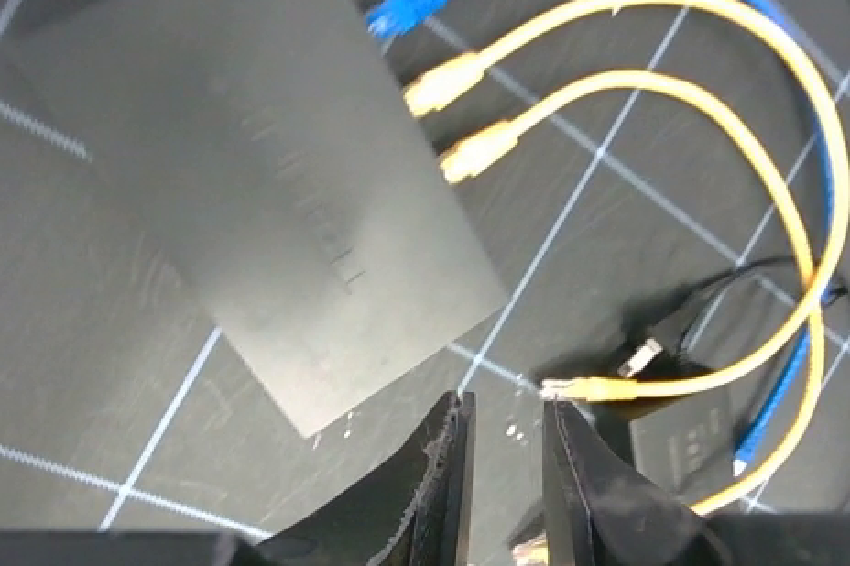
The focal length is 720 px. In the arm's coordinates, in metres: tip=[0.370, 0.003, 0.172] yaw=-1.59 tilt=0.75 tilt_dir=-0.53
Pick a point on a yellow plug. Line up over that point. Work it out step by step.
Yellow plug: at (444, 83)
Going straight down, the gripper lands at: (356, 290)
Error right in the image ≈ 0.038 m
Error up in the image ≈ 0.076 m
Image right, in the arm's axes = (cos(yaw), sin(yaw)) = (cos(-1.59), sin(-1.59)) = (-0.019, -1.000)
Image up, in the arm's axes = (-sin(yaw), cos(yaw)) = (1.000, -0.019)
Move = error right × image right + error up × image up = 0.038 × (-0.019, -1.000) + 0.076 × (1.000, -0.019) = (0.075, -0.039) m
Goal = tip + move = (0.370, 0.003) + (0.075, -0.039) = (0.445, -0.036) m
Length of the move = √(0.075² + (-0.039)²) = 0.085 m
Lined up before the move (within 0.02 m)? 0.085 ≥ 0.02, so no
